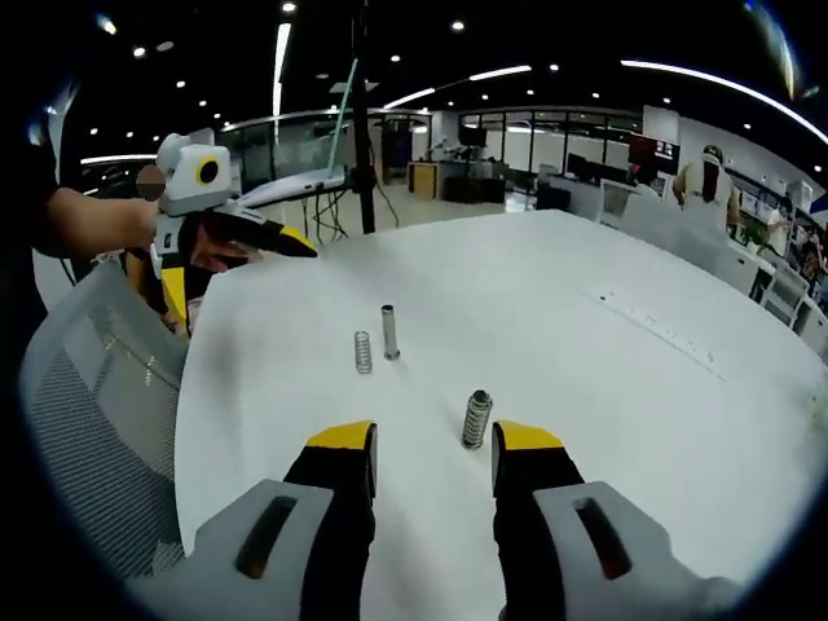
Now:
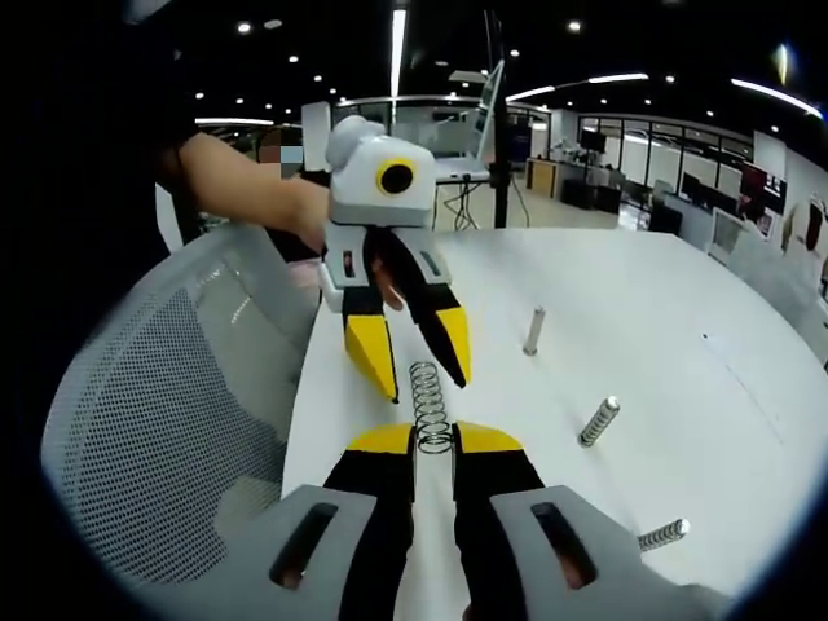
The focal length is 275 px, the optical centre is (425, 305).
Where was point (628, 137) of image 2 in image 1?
[510, 129]
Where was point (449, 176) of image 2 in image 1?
[303, 187]
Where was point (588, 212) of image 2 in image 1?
[472, 206]
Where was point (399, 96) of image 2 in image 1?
[281, 114]
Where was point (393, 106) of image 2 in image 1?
[276, 126]
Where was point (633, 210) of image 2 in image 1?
[519, 196]
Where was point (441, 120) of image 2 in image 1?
[323, 136]
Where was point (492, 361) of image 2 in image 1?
[351, 373]
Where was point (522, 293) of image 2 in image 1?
[384, 294]
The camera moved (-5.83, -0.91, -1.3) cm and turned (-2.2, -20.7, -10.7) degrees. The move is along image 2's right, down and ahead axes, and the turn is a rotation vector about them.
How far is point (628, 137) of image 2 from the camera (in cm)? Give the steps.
Same point in image 1: (510, 129)
Lens distortion: too large to triangulate
Depth by eye ≈ 381.1 cm
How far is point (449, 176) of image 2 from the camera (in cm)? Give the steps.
Same point in image 1: (303, 187)
Lens distortion: too large to triangulate
Depth by eye ≈ 49.6 cm
